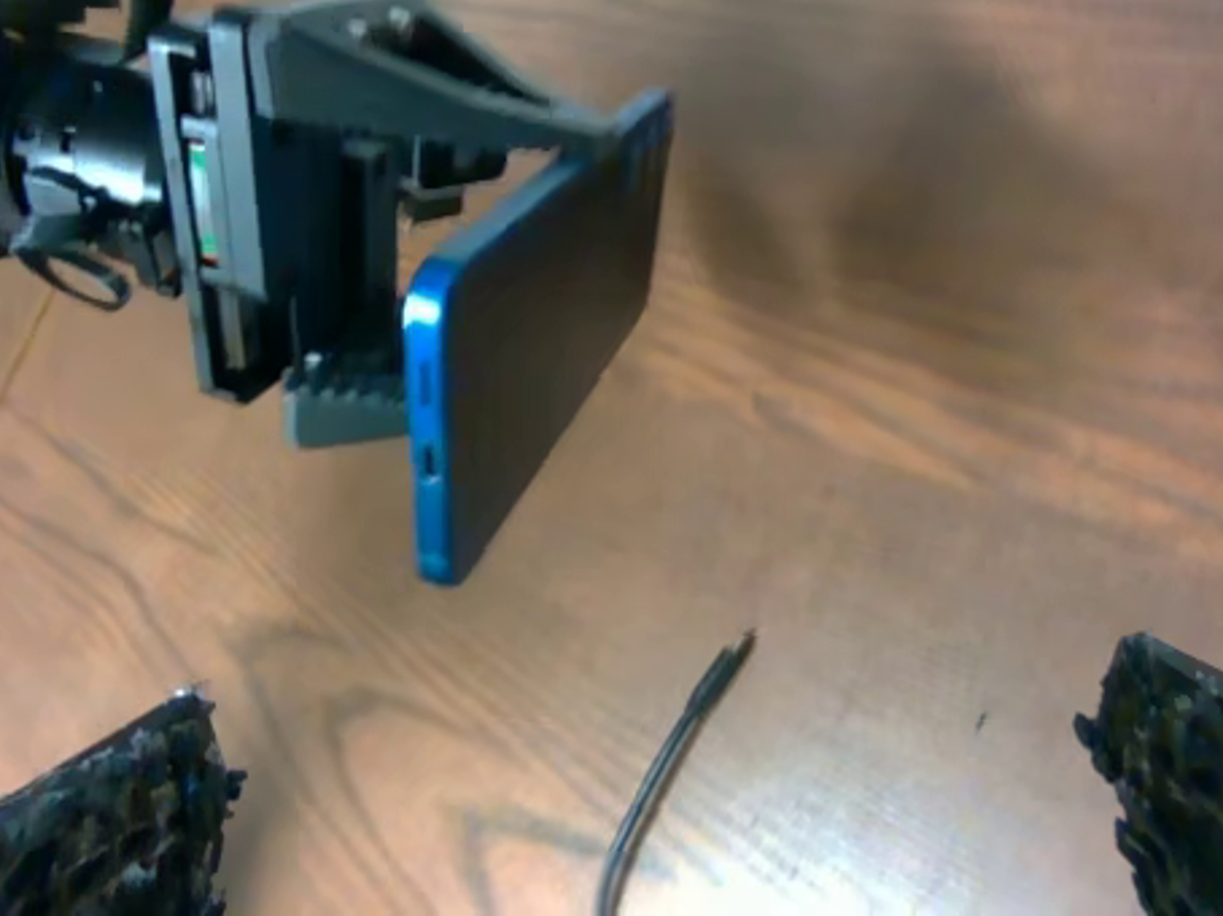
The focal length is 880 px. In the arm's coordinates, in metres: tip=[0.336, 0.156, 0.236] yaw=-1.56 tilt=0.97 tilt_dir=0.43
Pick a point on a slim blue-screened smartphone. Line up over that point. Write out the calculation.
Slim blue-screened smartphone: pixel (523, 300)
Spot straight below the gripper: (1010, 800)
Gap right in the picture ≈ -0.046 m
Gap up in the picture ≈ 0.091 m
Picture right, in the arm's axes = (cos(yaw), sin(yaw)) = (cos(-1.56), sin(-1.56)) = (0.011, -1.000)
Picture up, in the arm's axes = (-sin(yaw), cos(yaw)) = (1.000, 0.011)
Move = gap right × picture right + gap up × picture up = -0.046 × (0.011, -1.000) + 0.091 × (1.000, 0.011) = (0.090, 0.047) m
Goal = tip + move = (0.336, 0.156) + (0.090, 0.047) = (0.426, 0.203) m
Distance to move = √(0.090² + 0.047²) = 0.102 m
Lined up already (within 0.02 m)? 0.102 ≥ 0.02, so no
